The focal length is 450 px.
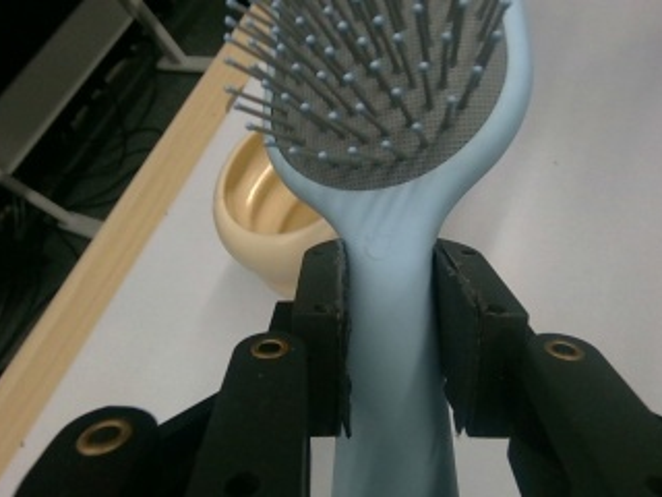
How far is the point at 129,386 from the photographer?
32.2 cm

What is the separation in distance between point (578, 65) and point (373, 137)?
291 millimetres

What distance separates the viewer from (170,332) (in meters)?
0.330

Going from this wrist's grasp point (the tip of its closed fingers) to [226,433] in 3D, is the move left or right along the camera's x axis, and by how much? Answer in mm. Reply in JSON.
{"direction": "left", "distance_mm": 27}

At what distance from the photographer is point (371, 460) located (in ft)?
0.281

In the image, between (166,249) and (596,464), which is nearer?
(596,464)

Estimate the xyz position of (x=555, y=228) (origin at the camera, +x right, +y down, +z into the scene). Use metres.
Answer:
(0.133, -0.012, 0.260)

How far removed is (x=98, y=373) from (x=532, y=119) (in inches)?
14.21

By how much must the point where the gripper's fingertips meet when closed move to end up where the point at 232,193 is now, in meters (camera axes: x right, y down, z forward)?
(-0.066, -0.037, 0.129)

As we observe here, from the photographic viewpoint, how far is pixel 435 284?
0.094m

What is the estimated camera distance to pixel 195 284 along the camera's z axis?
1.127 feet

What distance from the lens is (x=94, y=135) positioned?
1.829 m

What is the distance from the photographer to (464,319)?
78 mm

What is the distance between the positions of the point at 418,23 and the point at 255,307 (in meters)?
0.253

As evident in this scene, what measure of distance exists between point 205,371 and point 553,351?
0.893 ft

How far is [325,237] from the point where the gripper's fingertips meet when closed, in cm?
8.8

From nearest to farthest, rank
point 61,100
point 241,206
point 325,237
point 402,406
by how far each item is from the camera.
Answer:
point 402,406 < point 325,237 < point 241,206 < point 61,100

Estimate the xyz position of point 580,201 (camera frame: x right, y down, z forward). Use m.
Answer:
(0.149, -0.028, 0.262)

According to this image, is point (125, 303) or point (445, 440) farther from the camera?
point (125, 303)

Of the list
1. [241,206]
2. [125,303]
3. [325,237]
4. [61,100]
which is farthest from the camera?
[61,100]

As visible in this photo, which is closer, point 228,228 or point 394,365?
point 394,365

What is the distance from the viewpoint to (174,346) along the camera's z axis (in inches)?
12.73

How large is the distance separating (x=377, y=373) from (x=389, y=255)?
0.024 metres

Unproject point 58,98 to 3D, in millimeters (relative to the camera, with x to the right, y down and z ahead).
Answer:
(-895, -495, 1510)

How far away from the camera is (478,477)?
0.715 ft

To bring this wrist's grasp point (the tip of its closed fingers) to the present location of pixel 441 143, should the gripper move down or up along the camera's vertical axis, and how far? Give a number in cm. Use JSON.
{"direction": "up", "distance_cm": 2.8}

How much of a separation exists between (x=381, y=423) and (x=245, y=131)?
0.359 metres
